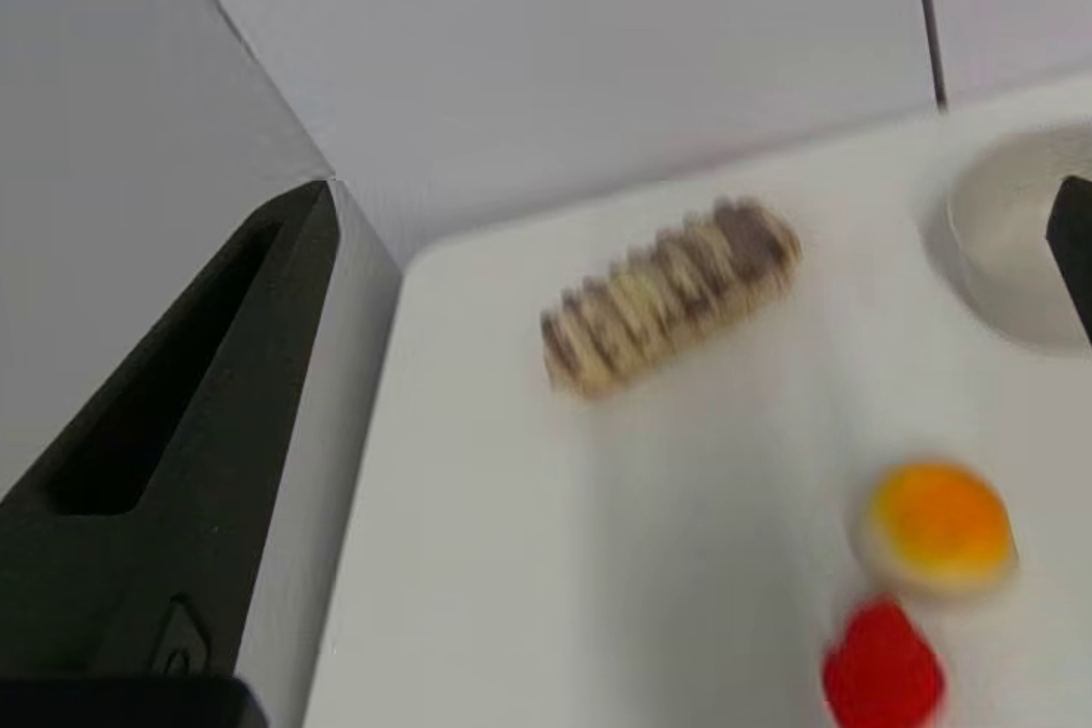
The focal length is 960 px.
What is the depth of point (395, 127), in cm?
63.1
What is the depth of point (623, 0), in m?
0.565
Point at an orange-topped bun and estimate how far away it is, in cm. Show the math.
Pixel: (932, 526)
Opposite edges: (857, 528), (1009, 528)
Span in pixels = 1009 - 857 = 152 px
Real span ≈ 5.8 cm
Depth = focal length * real span / span in pixels = 960 * 5.8 / 152 = 36.6 cm
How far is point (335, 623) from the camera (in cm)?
47.9
